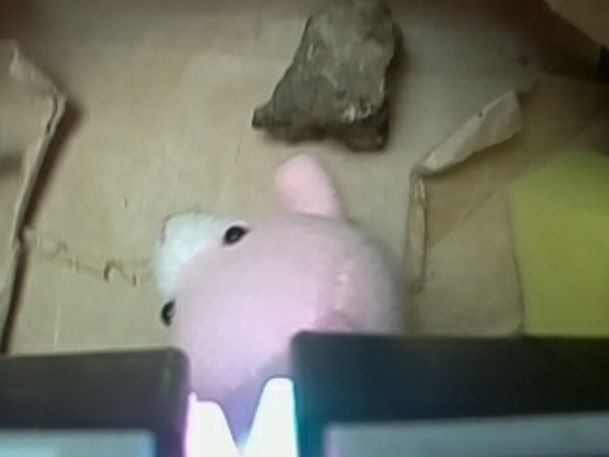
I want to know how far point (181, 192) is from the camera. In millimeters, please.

about 169 mm

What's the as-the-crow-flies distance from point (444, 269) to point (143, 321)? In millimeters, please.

about 78 mm

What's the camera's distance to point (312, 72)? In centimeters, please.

about 14.3 cm

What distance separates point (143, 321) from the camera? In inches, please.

about 6.6 in

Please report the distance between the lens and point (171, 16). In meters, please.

about 0.173 m

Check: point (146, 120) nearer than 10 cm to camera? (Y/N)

N

